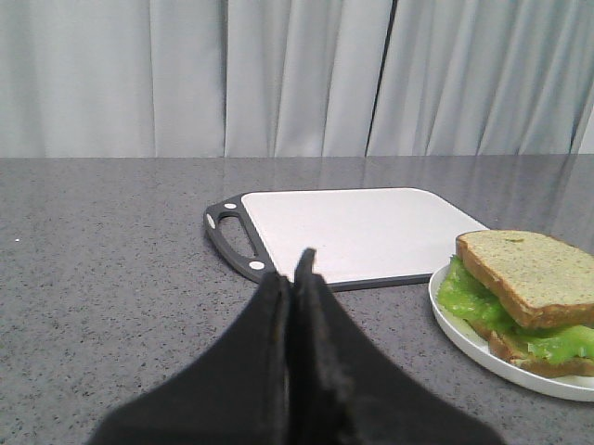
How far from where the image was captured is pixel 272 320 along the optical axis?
0.313 feet

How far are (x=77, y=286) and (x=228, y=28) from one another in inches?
18.68

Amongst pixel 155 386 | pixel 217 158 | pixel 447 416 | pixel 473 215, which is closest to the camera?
pixel 447 416

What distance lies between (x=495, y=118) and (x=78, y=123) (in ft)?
2.625

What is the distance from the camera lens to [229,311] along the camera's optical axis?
0.396m

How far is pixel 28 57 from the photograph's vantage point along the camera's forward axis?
0.659 meters

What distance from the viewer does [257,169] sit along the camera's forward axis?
0.763 m

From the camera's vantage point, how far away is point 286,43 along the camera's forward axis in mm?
762

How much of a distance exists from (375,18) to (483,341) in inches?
23.59

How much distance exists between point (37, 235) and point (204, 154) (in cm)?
34.7

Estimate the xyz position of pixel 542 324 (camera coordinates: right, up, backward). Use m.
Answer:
(0.175, -0.088, -0.329)

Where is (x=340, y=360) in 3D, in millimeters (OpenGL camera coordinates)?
(7, -27, -78)

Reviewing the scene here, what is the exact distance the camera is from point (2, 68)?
0.651 meters

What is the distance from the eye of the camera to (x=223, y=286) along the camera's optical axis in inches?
16.92

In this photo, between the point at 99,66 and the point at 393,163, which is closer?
the point at 99,66

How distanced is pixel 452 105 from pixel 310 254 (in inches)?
34.14

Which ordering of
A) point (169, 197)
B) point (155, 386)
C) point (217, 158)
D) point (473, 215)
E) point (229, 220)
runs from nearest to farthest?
point (155, 386), point (229, 220), point (169, 197), point (473, 215), point (217, 158)

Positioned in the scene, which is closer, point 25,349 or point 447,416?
point 447,416

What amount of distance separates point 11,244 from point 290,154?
49.2cm

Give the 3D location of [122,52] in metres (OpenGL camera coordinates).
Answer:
(-0.264, 0.225, -0.688)

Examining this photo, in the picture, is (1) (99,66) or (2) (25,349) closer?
(2) (25,349)

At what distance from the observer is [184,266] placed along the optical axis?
0.456m

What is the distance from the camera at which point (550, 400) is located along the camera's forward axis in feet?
1.091
